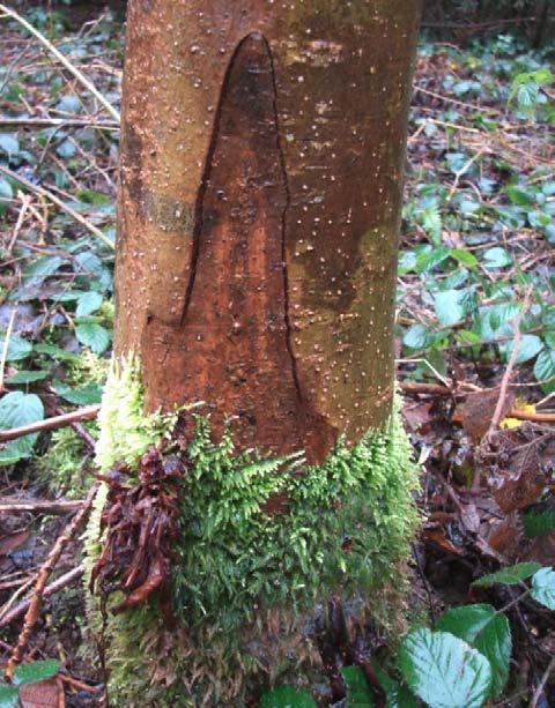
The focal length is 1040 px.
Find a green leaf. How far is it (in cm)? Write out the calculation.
Location: (483, 638)
Endpoints: (460, 608), (508, 677)
Apparent span = √((508 - 460)² + (677 - 608)²) = 84 px
Physical span ≈ 5.7 cm
Depth = focal length × physical span / apparent span = 1040 × 5.7 / 84 = 70.6 cm
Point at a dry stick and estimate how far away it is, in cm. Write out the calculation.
Location: (43, 580)
Endpoints: (6, 677), (96, 481)
Apparent span = √((96 - 6)² + (677 - 481)²) = 216 px
Physical span ≈ 15.4 cm
Depth = focal length × physical span / apparent span = 1040 × 15.4 / 216 = 74.1 cm
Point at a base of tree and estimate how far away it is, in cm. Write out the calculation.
Location: (249, 553)
Endpoints: (103, 650), (408, 446)
Apparent span = √((408 - 103)² + (650 - 446)²) = 367 px
Physical span ≈ 24.5 cm
Depth = focal length × physical span / apparent span = 1040 × 24.5 / 367 = 69.4 cm
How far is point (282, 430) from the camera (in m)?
0.673
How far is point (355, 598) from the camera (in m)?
0.720
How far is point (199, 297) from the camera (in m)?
0.638
